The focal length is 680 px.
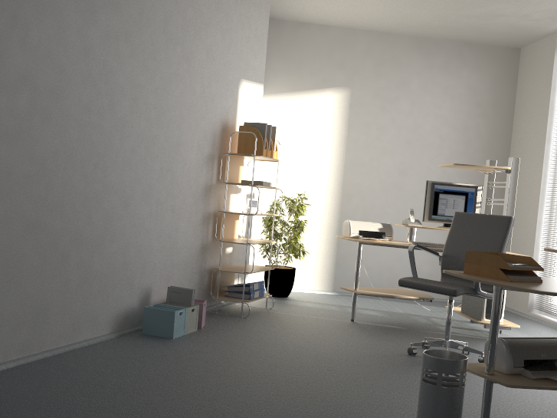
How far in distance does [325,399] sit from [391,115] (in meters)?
4.81

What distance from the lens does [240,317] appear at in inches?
226

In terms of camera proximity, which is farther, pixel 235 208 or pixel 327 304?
pixel 327 304

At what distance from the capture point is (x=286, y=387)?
370 cm

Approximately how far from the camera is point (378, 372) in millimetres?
4220

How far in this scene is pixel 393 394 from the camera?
3.74m

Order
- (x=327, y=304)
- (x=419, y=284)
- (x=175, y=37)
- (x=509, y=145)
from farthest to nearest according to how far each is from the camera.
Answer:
(x=509, y=145) > (x=327, y=304) > (x=175, y=37) > (x=419, y=284)

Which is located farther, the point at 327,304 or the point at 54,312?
the point at 327,304

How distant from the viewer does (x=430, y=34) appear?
7632 millimetres

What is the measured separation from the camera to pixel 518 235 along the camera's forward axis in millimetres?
7532

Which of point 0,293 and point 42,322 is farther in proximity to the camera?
point 42,322

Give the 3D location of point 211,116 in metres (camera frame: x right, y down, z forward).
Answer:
(-0.56, -0.77, 5.74)

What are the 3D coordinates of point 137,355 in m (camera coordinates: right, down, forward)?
(-0.87, 0.90, 4.14)

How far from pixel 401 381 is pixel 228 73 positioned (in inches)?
125

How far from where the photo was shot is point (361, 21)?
7348 millimetres

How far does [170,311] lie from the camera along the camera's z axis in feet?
15.4

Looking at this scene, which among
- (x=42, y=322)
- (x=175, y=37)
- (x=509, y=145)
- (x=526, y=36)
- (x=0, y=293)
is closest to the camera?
(x=0, y=293)

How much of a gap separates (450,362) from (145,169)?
2.66m

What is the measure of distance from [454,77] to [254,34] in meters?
2.63

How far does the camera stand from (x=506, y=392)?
3.99 m

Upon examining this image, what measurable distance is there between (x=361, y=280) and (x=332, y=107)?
6.50ft

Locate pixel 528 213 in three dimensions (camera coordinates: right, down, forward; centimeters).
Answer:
(271, 5, 736)

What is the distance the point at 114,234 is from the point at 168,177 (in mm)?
778
